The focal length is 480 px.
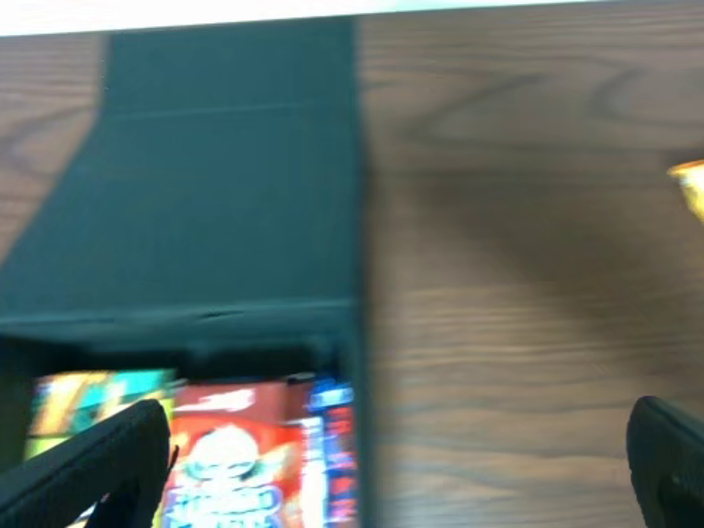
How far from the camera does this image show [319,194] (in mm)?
288

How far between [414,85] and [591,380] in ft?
0.791

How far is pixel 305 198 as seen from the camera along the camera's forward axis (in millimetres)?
287

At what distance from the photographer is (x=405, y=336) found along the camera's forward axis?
307mm

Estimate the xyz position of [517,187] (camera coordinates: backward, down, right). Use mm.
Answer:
(-325, -54, 116)

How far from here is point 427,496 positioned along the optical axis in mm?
281

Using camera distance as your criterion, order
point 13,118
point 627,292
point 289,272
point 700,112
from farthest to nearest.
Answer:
point 13,118 → point 700,112 → point 627,292 → point 289,272

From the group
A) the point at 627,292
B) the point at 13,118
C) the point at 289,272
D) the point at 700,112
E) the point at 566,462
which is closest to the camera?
the point at 289,272

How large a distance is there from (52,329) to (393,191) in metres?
0.217

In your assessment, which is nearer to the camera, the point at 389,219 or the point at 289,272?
the point at 289,272

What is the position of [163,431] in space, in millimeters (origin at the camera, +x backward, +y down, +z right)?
(-100, 34, -38)

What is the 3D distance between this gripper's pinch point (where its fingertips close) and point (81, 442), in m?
0.054

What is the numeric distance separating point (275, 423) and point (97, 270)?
126 mm

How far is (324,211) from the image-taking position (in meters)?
0.277

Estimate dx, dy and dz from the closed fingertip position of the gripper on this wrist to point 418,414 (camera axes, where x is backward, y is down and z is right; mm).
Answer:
(-199, 59, 34)

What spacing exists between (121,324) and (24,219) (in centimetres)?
16.7

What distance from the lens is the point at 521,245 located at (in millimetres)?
314

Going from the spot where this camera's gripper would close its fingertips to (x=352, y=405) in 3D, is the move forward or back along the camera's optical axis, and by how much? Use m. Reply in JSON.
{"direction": "forward", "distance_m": 0.154}

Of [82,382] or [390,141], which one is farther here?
[390,141]

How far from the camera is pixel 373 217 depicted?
330mm

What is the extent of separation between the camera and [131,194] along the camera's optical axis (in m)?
0.308

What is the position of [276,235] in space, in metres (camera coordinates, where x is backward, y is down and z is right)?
(-0.269, -0.016, -0.041)

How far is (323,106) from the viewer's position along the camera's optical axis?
35.6cm

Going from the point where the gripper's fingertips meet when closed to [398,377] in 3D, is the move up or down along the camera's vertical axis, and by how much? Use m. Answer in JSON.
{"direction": "down", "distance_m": 0.038}

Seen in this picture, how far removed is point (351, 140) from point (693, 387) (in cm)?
27.1

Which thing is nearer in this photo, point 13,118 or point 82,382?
point 82,382

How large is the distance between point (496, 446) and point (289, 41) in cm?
32.9
